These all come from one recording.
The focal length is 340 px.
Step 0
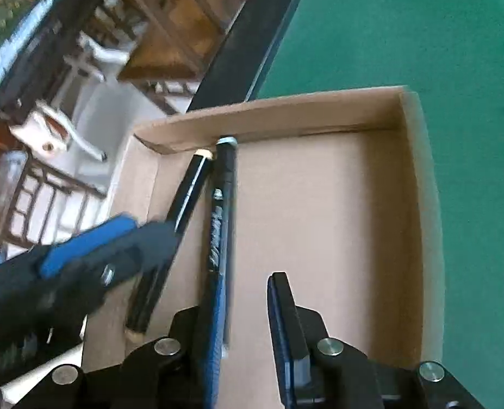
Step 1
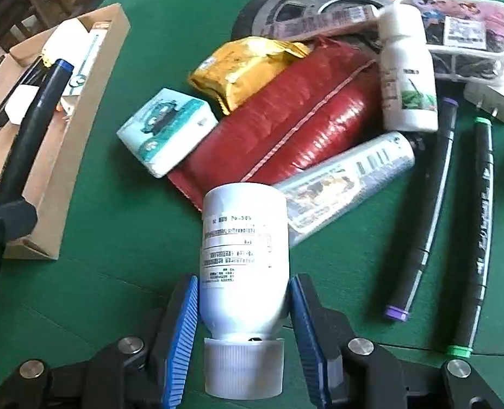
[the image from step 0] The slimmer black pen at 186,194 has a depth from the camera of 9.1 in.
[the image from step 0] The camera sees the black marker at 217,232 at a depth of 8.3 in.
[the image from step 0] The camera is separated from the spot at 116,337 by 8.5 in.
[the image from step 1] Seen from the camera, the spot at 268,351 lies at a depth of 4.2 in.
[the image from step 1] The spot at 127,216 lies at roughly 9.1 in from the camera.
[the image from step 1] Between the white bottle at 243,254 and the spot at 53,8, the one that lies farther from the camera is the spot at 53,8.
